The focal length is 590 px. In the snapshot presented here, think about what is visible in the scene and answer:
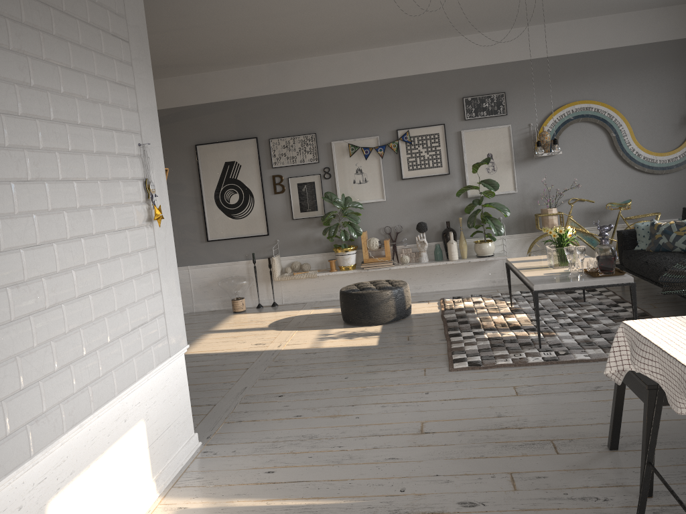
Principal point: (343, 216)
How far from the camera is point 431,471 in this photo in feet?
9.33

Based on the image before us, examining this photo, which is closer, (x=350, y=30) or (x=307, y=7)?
(x=307, y=7)

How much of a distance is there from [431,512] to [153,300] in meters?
1.67

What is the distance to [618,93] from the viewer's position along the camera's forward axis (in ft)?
22.3

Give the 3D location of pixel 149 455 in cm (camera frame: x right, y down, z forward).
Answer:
(-94, 117, 290)

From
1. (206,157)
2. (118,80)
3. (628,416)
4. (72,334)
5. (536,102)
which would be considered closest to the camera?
(72,334)

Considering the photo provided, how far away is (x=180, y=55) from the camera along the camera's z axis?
6.40 meters

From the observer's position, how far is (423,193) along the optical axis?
7175 mm

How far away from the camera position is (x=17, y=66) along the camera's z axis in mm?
2179

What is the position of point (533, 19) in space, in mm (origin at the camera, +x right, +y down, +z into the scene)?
(2109, -2187, 6558)

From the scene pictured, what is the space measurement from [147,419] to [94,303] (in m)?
0.75

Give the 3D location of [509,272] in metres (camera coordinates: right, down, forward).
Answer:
(1.64, 0.55, 5.84)

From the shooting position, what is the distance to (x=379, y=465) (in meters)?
2.96

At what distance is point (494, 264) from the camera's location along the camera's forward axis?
7119mm

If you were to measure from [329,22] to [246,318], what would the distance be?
341 centimetres

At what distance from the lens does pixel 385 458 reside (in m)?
3.02

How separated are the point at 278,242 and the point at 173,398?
428 centimetres

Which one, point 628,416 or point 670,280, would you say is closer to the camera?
point 628,416

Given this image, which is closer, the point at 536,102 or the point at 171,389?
the point at 171,389

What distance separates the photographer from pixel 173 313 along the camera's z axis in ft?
10.7

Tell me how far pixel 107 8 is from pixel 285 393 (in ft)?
8.86

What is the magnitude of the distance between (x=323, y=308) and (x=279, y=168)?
1.81 m

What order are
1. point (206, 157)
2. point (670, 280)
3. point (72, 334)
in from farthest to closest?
point (206, 157)
point (670, 280)
point (72, 334)
